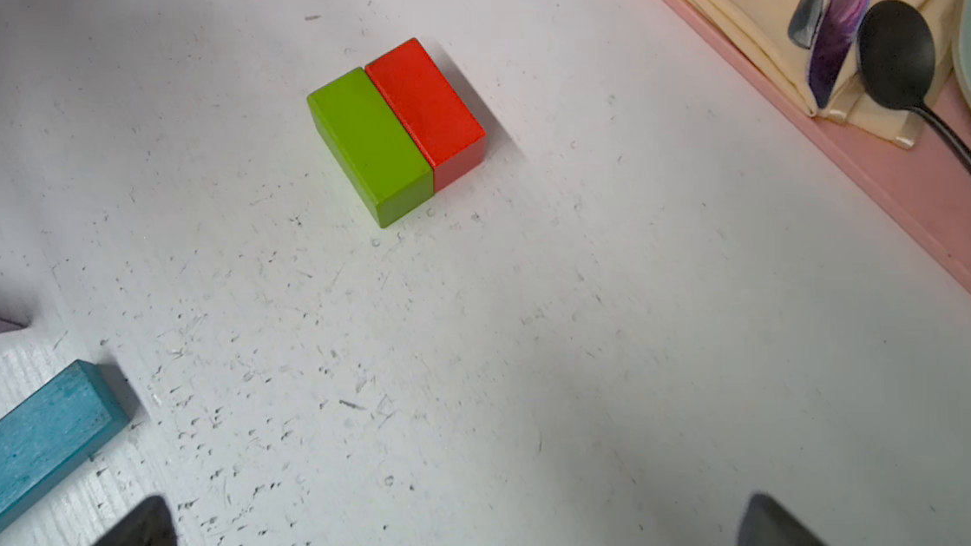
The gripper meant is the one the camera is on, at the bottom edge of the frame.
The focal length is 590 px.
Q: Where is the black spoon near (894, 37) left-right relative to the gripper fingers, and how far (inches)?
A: 8.8 in right
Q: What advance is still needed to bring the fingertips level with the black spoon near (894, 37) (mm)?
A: 245 mm
